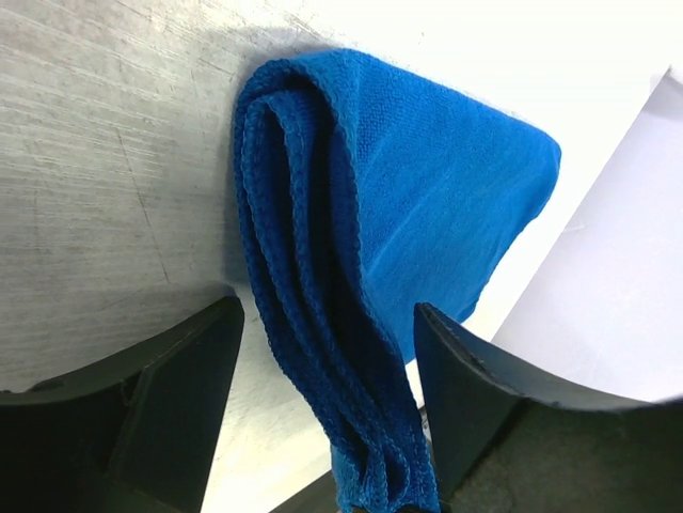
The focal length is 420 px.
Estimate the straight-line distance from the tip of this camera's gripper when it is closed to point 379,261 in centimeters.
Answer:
4.5

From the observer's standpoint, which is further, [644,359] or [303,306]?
[644,359]

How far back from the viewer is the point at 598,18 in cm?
26.6

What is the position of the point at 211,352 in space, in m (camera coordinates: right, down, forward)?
(-0.036, 0.025, 0.118)

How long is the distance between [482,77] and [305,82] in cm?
12.8

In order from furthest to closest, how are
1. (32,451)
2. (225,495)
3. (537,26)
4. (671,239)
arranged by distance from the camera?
(671,239) > (225,495) > (537,26) > (32,451)

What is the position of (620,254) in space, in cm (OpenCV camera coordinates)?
(43.5, -1.0, 64.2)

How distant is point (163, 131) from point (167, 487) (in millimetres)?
80

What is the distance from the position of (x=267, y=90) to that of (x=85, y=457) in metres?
0.085

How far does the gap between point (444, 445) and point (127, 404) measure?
0.072m

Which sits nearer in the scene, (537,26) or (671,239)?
(537,26)

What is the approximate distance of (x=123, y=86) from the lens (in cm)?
8.7

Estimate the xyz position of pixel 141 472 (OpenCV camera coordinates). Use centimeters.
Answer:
(-3.7, 3.9, 7.8)

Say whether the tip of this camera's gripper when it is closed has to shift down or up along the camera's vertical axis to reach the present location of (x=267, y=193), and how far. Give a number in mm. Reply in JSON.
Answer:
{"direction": "up", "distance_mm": 35}

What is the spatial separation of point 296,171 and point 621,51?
0.374 metres

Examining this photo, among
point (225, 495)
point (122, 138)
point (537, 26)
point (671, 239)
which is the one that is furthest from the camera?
point (671, 239)

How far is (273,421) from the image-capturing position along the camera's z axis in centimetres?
23.2

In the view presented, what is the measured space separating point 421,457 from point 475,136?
13.2cm

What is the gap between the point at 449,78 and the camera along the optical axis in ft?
0.579

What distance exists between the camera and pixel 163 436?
3.43 inches

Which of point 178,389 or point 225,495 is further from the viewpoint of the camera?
point 225,495

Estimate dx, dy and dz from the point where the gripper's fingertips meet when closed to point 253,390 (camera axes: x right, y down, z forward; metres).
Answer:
(-0.035, 0.043, 0.047)

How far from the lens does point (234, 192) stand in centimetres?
12.4

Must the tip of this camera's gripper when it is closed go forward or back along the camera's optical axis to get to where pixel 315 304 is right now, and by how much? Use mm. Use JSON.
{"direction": "back", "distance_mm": 29}

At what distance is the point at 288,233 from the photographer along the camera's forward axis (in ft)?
0.386

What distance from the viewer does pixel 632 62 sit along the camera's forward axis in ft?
1.279

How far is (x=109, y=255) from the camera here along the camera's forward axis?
0.346ft
